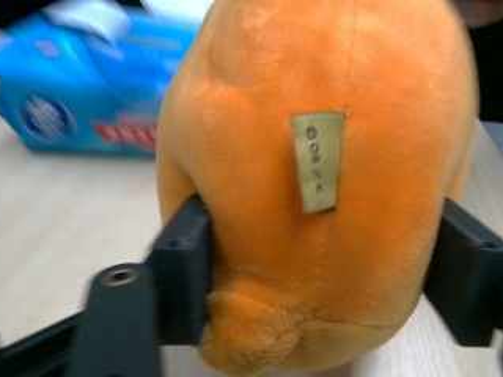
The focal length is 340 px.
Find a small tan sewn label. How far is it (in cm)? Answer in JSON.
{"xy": [318, 161], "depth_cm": 7.1}
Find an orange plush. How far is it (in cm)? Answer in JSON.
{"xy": [313, 189], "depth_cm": 7.2}
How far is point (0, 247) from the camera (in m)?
0.177
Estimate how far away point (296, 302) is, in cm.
7.8
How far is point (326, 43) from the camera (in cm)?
7.0
